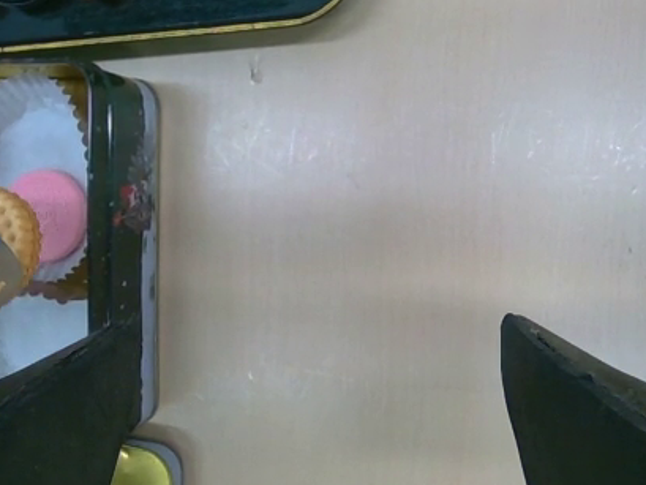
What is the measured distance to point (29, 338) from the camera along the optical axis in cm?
30.6

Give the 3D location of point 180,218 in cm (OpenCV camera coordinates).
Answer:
(-6.8, -1.1, 30.0)

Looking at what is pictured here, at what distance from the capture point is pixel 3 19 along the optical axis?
308 millimetres

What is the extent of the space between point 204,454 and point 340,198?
143 mm

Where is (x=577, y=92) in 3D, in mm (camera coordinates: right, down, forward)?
(107, -63, 259)

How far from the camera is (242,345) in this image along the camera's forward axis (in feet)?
0.98

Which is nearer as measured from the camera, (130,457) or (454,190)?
(454,190)

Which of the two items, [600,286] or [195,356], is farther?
[195,356]

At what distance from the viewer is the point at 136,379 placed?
0.15 meters

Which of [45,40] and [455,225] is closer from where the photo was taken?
[455,225]

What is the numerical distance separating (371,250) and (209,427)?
0.12 metres

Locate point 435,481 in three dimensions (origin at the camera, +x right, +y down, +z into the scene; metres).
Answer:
(0.052, 0.110, 0.283)

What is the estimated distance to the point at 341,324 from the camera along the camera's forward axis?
0.942 ft

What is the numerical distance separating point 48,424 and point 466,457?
0.717ft

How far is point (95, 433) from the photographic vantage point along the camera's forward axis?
0.404ft

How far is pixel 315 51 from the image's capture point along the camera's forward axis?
281 mm

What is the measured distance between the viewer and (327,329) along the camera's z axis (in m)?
0.29

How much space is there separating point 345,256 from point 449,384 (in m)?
0.07

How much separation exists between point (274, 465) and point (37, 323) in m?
0.13

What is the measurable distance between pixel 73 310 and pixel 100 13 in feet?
0.46

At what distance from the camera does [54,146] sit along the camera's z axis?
30.1 centimetres
